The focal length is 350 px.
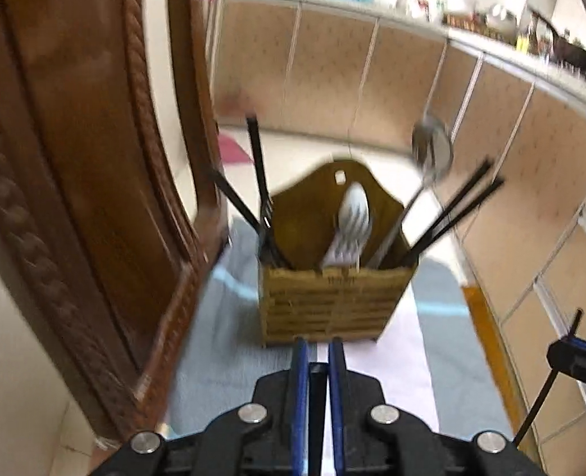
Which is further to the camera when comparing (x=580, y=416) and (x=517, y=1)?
(x=517, y=1)

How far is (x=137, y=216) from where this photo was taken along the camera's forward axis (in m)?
0.23

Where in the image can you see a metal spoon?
(431, 144)

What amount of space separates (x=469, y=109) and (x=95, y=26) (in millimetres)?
1462

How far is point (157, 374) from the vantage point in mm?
240

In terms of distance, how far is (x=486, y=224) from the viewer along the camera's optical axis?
109.5cm

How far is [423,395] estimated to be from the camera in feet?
1.12

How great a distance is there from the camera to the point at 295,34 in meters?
1.52

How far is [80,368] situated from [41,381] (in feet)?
2.18

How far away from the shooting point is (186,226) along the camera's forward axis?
1.026 feet

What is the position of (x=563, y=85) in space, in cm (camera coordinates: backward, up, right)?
(-67.4, 45.3, 74.5)

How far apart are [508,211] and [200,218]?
0.99 m

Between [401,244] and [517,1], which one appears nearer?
[401,244]

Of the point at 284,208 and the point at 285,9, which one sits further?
the point at 285,9

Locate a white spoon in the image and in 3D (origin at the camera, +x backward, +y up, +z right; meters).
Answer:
[354,217], at (-0.309, 0.019, 0.055)

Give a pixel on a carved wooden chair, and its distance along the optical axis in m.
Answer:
(51, 139), 0.136 m

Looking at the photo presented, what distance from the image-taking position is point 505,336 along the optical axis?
2.902 ft

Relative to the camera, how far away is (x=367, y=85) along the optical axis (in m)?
1.67

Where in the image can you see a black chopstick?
[314, 470]

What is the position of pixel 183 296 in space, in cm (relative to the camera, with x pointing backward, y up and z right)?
(-30.3, -5.2, -10.1)

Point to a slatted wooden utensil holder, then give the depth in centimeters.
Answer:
[336,304], 33.0 centimeters

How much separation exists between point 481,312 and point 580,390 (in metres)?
0.46
